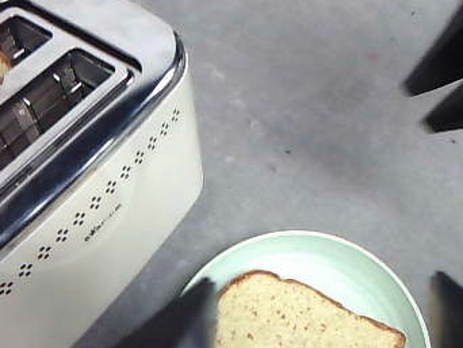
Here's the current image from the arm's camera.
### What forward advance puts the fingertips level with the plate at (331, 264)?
35.2 centimetres

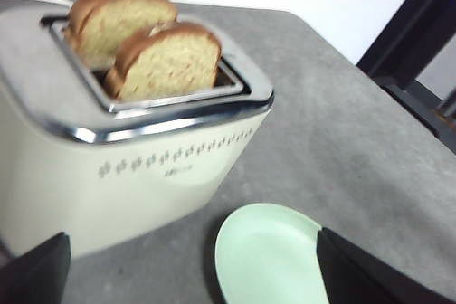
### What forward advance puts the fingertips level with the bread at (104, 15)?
24.2 centimetres

